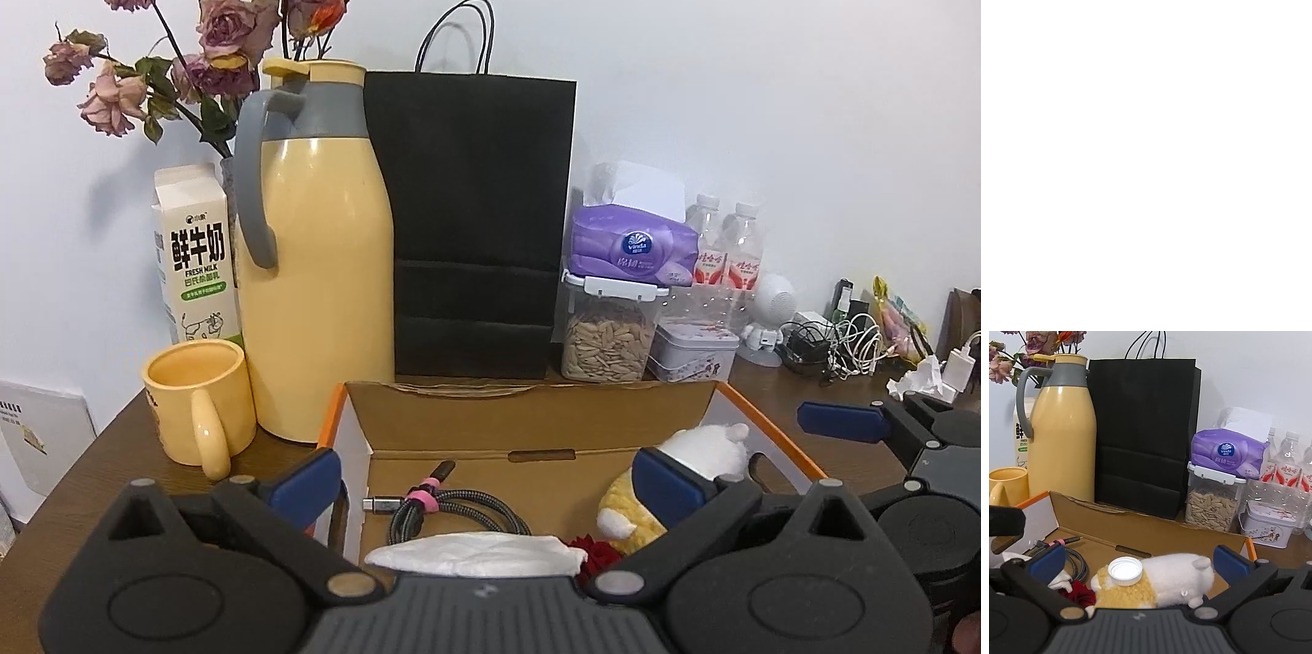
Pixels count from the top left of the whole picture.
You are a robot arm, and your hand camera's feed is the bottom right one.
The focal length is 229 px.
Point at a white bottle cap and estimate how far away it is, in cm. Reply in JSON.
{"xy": [1125, 571], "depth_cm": 19.0}
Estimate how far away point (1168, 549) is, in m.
0.33
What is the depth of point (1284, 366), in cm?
38.4
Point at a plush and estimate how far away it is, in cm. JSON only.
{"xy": [1170, 581], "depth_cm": 19.5}
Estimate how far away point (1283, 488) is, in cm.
43.2
